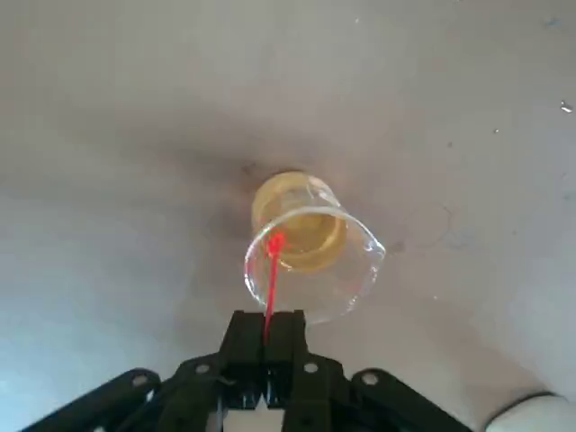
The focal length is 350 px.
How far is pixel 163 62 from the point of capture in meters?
0.24

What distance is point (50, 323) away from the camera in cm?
31.0

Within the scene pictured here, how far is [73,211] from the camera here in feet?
0.89

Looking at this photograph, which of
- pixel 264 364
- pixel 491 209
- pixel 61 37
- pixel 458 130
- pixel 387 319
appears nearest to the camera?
pixel 264 364

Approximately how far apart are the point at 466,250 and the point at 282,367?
0.865 ft

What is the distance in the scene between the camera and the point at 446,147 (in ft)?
0.91

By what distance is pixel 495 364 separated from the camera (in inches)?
14.85

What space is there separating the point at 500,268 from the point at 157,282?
1.036 ft

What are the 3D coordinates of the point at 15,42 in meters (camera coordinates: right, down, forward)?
(-0.179, -0.115, 0.226)

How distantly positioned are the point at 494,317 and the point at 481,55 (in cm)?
25.0

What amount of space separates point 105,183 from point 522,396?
49.2 centimetres

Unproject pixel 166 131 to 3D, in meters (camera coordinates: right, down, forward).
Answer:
(-0.091, -0.065, 0.255)

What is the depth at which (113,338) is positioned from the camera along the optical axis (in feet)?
1.06

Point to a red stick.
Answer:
(272, 286)

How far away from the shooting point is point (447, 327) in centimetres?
35.0

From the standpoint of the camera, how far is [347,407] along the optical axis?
0.09 meters

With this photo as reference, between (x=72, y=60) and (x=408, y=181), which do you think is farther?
(x=408, y=181)

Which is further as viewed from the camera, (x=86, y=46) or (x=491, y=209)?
(x=491, y=209)
